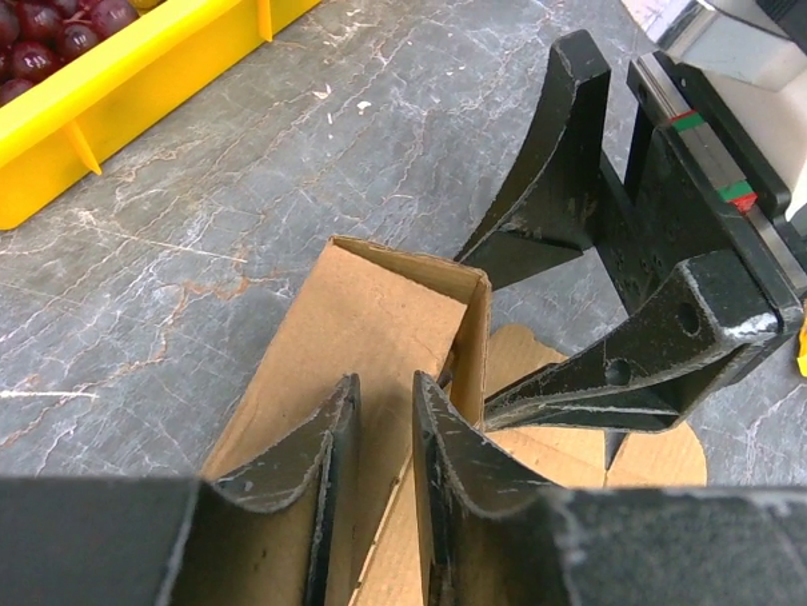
Operator question: is the yellow tray at pixel <51, 136> to the gripper's left in this view?
Answer: Yes
how far the cardboard at pixel <379, 314> from gripper fingers
Answer: 2.5 centimetres
What distance is the yellow tray at pixel <51, 136> from the camera at?
Answer: 21.5 centimetres
